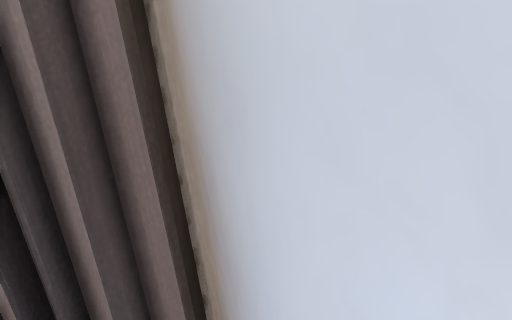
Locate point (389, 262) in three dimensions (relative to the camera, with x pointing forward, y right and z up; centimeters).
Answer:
(12.9, 3.5, -2.7)

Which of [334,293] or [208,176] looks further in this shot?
[208,176]

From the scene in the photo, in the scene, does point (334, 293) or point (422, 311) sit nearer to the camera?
point (422, 311)

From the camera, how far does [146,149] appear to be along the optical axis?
60.4 centimetres

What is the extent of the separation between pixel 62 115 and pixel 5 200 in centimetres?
15.2

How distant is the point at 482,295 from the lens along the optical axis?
0.093 meters

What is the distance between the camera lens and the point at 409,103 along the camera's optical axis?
10.3cm

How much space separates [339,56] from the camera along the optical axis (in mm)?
131

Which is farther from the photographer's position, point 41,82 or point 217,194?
point 41,82

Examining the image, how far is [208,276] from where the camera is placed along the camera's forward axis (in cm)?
72.0

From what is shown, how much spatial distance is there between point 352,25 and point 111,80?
52.3cm

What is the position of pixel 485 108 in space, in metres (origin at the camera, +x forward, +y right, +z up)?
(0.081, 0.038, 0.009)

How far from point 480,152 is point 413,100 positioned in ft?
0.068

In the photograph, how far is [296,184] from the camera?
0.194m

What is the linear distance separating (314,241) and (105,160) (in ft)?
1.722

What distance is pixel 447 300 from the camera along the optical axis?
106 millimetres

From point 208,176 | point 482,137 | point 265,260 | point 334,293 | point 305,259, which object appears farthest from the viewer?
point 208,176

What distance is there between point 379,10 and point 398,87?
17mm

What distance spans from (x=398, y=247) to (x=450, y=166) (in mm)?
35

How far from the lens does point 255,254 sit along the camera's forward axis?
1.029 ft

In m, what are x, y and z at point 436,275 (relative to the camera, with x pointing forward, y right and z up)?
(0.108, 0.040, -0.025)

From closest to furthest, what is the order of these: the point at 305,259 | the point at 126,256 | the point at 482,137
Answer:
the point at 482,137, the point at 305,259, the point at 126,256

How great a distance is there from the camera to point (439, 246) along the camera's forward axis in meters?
0.104
